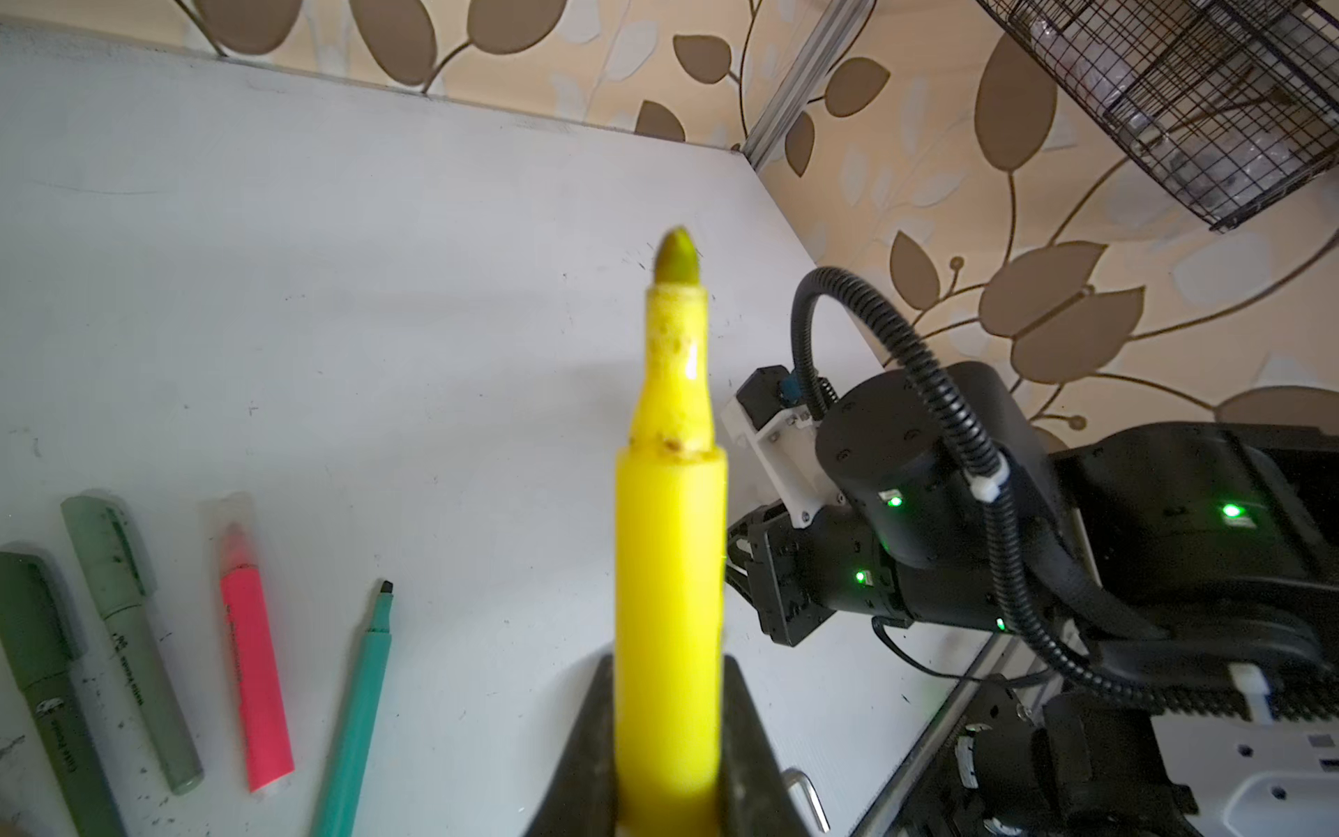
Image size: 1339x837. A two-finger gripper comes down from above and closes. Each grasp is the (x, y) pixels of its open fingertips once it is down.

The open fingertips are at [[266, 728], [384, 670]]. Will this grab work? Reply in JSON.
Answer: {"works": false, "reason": "finger_hits_object"}

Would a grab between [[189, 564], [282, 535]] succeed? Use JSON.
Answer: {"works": false, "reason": "slips"}

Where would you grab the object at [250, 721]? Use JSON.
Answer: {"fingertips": [[202, 664], [301, 627]]}

